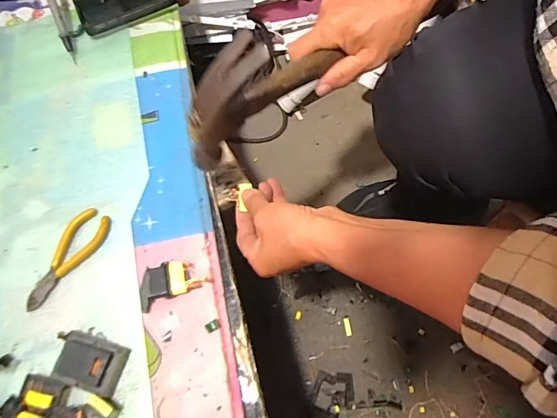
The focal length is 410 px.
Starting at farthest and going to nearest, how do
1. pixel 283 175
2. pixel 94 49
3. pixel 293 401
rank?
pixel 283 175, pixel 293 401, pixel 94 49

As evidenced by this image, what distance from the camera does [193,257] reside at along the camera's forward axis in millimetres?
391

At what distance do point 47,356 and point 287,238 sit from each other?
0.787 feet

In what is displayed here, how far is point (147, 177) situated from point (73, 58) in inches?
7.57

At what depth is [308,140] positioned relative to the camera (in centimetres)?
75.5

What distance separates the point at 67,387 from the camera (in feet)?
1.15

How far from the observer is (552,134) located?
310 millimetres

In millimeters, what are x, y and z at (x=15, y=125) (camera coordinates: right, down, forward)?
(-293, -94, 455)

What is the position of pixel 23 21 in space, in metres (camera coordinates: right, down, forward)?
(-0.326, -0.240, 0.522)

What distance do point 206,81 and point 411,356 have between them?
0.51 metres

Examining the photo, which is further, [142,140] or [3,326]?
[142,140]

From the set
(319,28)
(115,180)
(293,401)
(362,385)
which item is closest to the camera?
(319,28)

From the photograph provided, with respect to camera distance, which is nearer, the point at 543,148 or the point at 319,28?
the point at 543,148

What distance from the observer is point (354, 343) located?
623mm

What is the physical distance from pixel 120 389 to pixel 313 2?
753 millimetres

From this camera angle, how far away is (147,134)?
1.462 ft

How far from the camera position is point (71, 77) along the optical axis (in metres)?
0.48

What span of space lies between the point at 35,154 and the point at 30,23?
0.20 m

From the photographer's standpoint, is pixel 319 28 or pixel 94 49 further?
pixel 94 49

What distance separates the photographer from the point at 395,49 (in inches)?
14.04

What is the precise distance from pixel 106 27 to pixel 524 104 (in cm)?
45.0

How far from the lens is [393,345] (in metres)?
0.62

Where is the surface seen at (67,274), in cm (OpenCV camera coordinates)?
(-20.1, 6.3, 38.9)
